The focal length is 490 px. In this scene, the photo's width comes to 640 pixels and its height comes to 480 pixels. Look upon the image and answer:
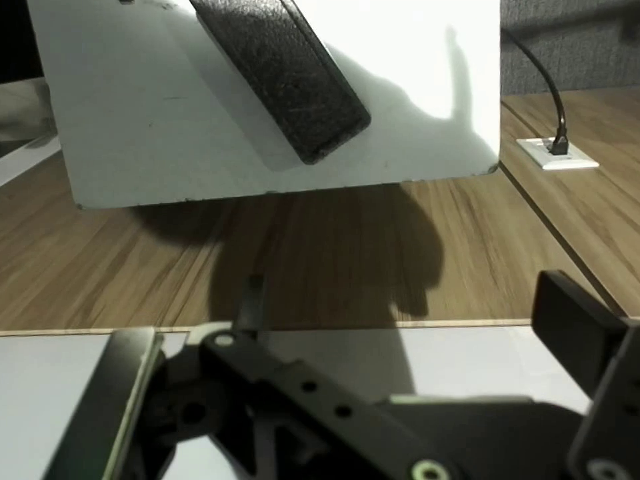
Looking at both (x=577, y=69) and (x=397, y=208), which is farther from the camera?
(x=577, y=69)

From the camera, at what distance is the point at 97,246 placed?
0.651 metres

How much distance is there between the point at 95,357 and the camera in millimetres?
459

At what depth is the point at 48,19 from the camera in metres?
0.324

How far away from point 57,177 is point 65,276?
405 mm

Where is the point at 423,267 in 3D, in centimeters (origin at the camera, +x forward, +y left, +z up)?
(55.8, -11.7, -3.2)

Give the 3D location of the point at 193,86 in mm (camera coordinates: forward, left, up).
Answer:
(326, 84, 102)

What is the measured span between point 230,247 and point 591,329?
530mm

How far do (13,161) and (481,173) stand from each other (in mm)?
1053

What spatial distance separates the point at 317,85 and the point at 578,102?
1.008m

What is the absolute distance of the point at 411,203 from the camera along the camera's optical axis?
0.713 metres

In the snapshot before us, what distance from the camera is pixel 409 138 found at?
12.67 inches

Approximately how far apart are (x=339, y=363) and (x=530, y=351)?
168 mm

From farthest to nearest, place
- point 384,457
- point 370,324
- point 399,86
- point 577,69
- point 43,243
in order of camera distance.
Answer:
point 577,69 → point 43,243 → point 370,324 → point 399,86 → point 384,457

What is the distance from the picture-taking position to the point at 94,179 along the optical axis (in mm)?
347

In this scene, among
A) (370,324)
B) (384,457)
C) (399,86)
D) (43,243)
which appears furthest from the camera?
(43,243)

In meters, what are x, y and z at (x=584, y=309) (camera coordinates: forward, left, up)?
(0.132, -0.071, -0.019)

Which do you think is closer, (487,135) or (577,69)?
(487,135)

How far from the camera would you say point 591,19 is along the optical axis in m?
1.130

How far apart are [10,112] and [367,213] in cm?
99.1

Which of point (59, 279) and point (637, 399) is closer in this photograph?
point (637, 399)

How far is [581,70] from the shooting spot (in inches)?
46.38

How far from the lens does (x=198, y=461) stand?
36.2cm
